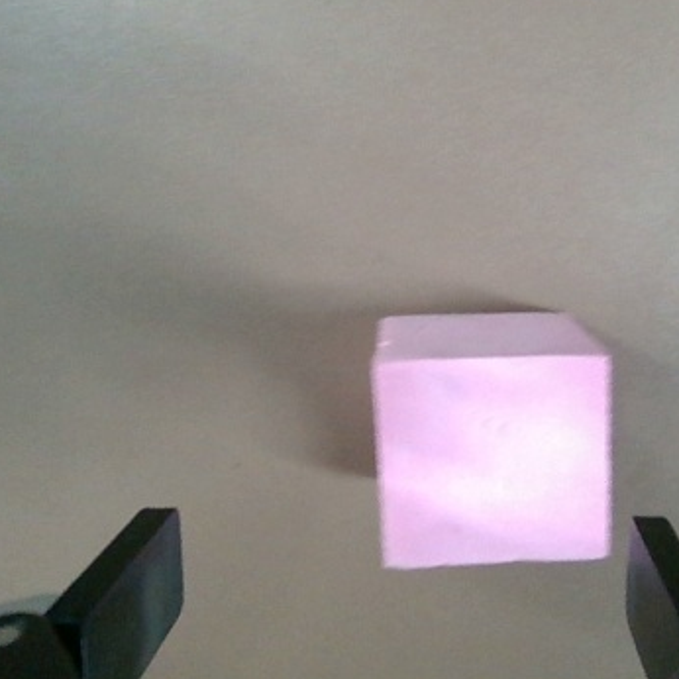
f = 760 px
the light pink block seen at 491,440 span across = 63 mm
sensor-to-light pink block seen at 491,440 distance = 202 mm
